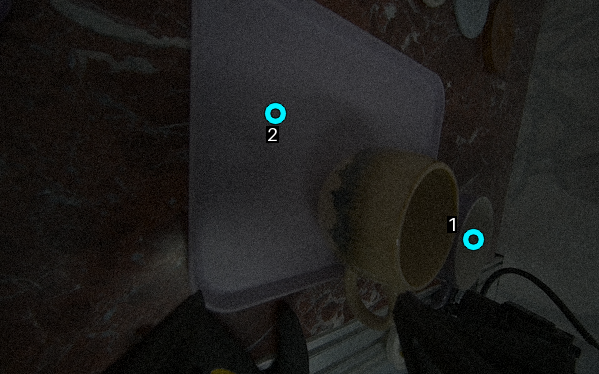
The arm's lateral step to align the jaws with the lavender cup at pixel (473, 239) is twenty centimetres to the right.
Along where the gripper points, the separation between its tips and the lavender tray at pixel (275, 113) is eleven centimetres.
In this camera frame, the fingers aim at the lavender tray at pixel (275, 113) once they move up.
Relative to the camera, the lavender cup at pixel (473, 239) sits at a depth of twenty-three centimetres.
